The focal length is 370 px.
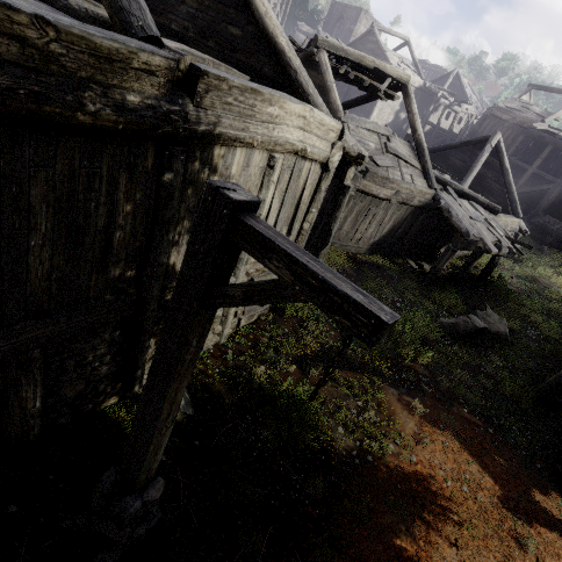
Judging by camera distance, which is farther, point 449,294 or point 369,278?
point 449,294

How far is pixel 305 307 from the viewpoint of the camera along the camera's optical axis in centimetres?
1051

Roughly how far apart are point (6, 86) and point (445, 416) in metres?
10.0

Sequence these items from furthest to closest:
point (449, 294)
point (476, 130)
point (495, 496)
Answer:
point (476, 130) > point (449, 294) > point (495, 496)

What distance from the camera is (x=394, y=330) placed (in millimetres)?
11831

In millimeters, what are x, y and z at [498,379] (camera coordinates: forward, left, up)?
(11643, -6767, -3090)

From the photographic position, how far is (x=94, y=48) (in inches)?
130

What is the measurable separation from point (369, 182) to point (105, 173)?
11396mm

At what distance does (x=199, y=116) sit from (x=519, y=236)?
81.9 feet

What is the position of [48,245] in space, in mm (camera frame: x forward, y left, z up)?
(3814, 2425, 359)

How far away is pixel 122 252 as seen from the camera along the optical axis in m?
4.69

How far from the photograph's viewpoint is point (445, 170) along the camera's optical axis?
2548 cm

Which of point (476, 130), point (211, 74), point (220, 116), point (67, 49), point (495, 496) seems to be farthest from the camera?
point (476, 130)

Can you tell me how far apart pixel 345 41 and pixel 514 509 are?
60668mm

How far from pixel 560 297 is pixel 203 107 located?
22.5 meters

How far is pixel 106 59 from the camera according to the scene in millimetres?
3428

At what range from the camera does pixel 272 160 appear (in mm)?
6449

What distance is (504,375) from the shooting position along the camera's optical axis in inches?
460

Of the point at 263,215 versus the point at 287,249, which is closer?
the point at 287,249

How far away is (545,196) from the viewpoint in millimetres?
29746

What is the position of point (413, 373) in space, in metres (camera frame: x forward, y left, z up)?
(10.30, -3.67, -2.59)

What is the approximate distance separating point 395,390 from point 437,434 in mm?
1343

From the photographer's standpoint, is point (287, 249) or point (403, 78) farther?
point (403, 78)
